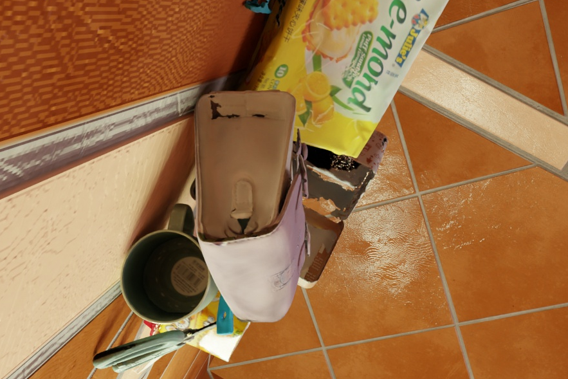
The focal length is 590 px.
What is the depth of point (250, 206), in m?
0.49
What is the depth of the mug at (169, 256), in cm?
58.0
